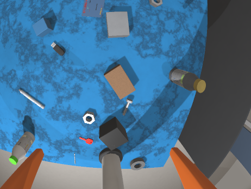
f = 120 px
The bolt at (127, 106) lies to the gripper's right.
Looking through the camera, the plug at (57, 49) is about 0.28 m away.
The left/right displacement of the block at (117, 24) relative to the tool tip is 0.03 m right.
